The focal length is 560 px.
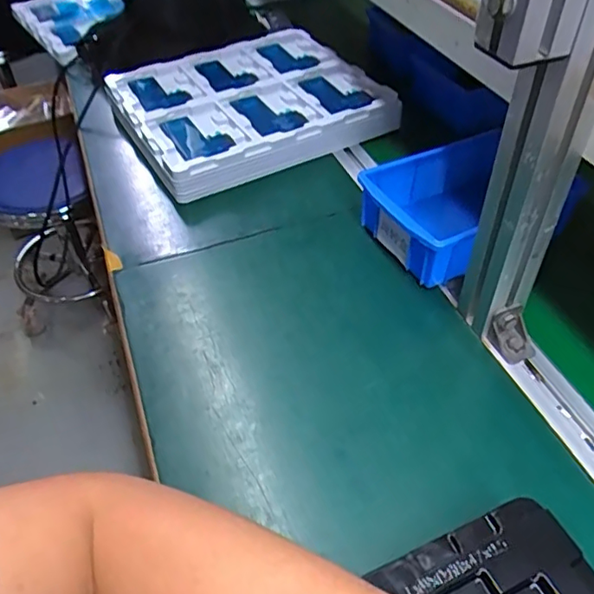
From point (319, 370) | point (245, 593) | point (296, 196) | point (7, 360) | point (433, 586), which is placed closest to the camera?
point (245, 593)

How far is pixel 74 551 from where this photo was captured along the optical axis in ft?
0.939

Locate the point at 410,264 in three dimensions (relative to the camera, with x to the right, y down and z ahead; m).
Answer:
(0.111, -0.032, 0.544)

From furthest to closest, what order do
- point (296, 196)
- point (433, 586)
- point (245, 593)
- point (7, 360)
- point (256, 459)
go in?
point (7, 360) → point (296, 196) → point (256, 459) → point (433, 586) → point (245, 593)

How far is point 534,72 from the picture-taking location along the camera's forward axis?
35.6 cm

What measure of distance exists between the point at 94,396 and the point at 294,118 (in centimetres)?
92.5

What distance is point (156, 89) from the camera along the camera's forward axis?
820 millimetres

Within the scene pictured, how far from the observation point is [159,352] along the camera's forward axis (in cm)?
50.0

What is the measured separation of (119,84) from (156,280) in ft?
1.230

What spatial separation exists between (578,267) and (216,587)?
50.8 cm

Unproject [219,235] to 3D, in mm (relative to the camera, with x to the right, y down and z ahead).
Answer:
(-84, -67, 609)

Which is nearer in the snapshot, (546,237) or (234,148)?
(546,237)

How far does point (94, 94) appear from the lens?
0.780m

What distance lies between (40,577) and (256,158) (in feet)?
1.630

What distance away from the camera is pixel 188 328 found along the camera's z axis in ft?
1.697

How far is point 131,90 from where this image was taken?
0.798 metres

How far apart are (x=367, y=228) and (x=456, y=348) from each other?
16.5 cm

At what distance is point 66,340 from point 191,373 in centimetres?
112.7

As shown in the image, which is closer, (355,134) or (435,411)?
(435,411)

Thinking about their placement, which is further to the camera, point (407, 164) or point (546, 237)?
point (407, 164)

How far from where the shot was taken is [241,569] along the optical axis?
0.276 m

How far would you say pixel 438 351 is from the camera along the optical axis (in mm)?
496

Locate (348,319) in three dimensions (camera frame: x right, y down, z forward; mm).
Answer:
(48, 21, 519)
